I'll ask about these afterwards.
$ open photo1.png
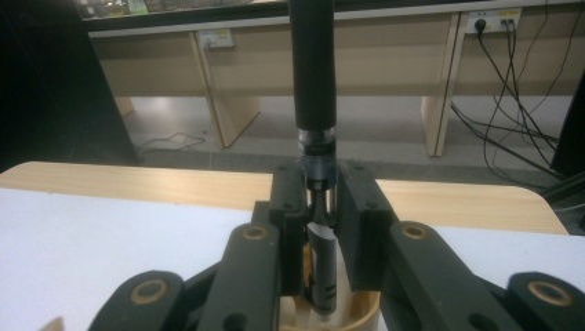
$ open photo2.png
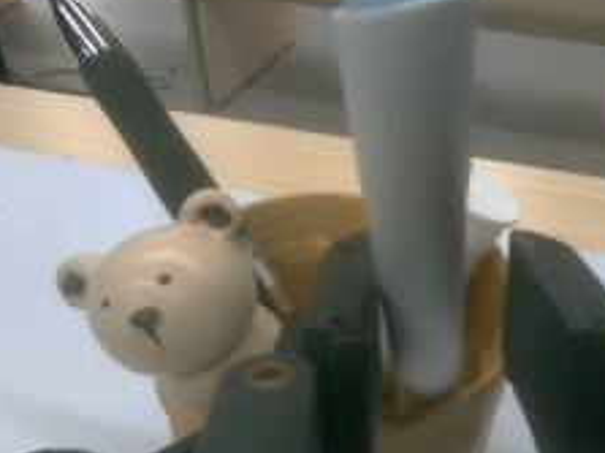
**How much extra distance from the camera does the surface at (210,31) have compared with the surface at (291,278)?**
148.9 cm

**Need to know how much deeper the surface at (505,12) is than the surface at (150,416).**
113.0 cm

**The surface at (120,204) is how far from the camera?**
29.0 cm

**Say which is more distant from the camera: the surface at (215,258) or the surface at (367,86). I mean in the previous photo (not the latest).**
the surface at (367,86)

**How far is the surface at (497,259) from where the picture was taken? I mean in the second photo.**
12.2 cm

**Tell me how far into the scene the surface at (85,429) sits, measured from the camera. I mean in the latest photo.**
19.5 cm

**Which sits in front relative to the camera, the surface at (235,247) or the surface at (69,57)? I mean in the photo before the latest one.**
the surface at (235,247)

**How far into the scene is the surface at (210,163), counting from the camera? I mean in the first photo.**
169.9 cm

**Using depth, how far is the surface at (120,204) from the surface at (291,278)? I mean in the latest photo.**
15.6 cm

